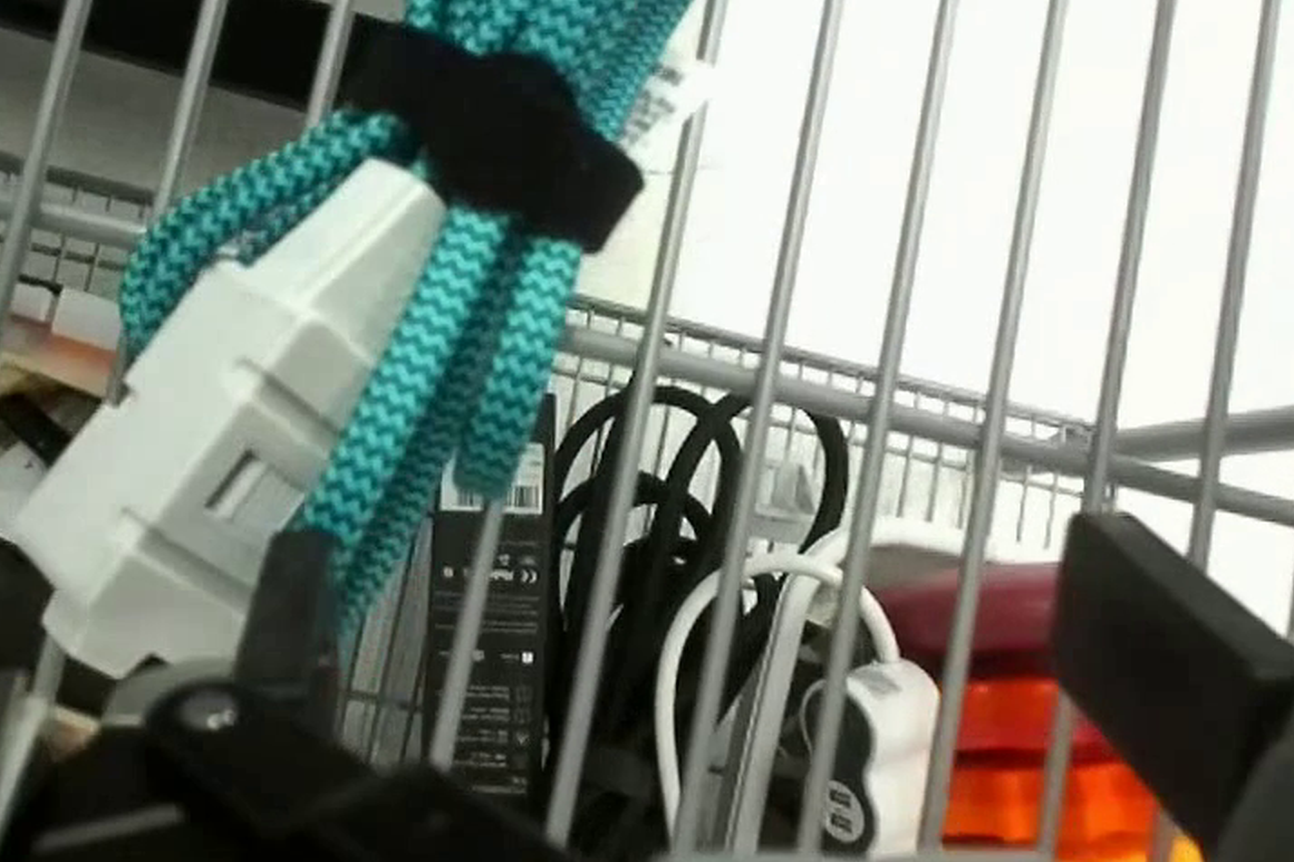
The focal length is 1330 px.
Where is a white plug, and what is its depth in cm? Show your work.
Position in the image: (185, 473)
Endpoints: (88, 663), (308, 216)
Apparent span = √((308 - 88)² + (663 - 216)²) = 498 px
Actual span ≈ 6.5 cm
Depth = focal length × actual span / apparent span = 1330 × 6.5 / 498 = 17.4 cm
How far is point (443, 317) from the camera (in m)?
0.174
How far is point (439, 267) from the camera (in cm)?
17.6
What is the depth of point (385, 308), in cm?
17.7
